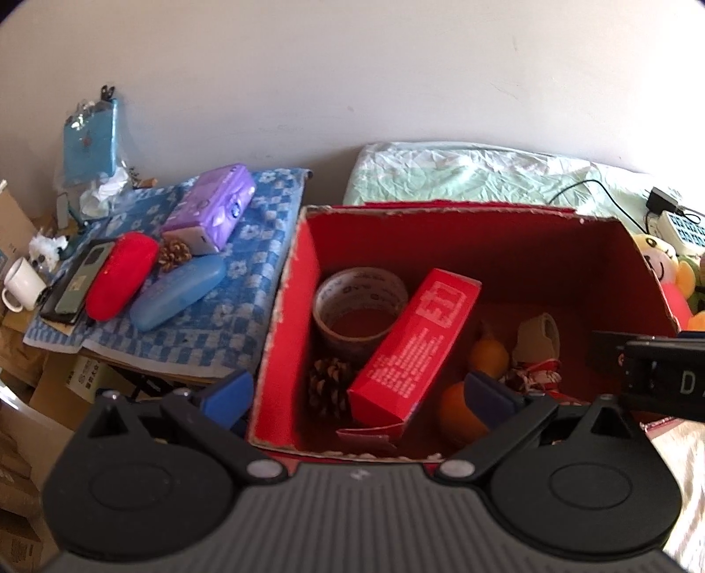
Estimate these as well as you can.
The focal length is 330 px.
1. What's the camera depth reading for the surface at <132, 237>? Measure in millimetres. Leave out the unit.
420
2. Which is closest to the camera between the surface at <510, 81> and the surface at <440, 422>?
surface at <440, 422>
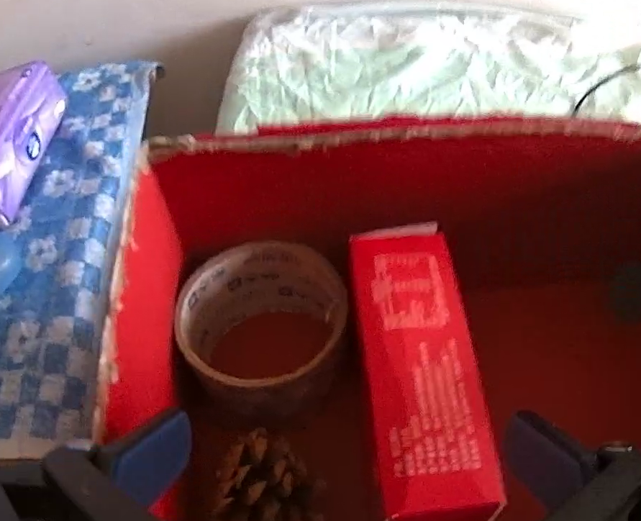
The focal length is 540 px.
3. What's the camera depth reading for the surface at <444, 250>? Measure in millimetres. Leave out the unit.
244
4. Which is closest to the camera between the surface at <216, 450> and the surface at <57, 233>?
surface at <216, 450>
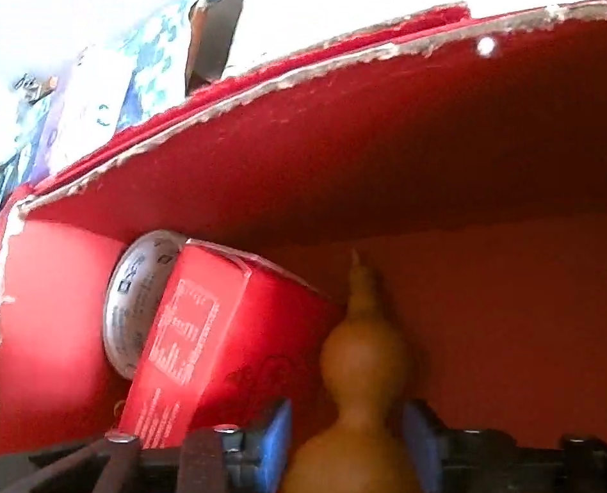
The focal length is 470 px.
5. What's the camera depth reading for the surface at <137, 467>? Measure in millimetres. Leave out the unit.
81
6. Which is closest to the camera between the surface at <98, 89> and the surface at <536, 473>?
surface at <536, 473>
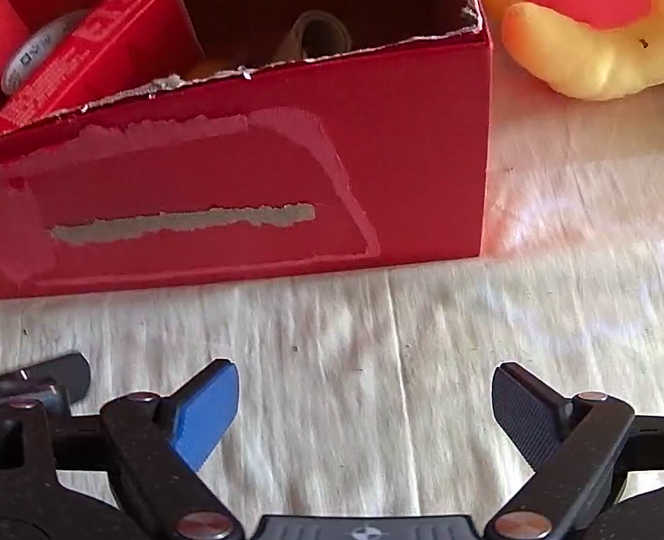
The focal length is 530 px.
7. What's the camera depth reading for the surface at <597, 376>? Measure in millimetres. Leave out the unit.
214
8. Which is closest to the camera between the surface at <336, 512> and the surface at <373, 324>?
surface at <336, 512>
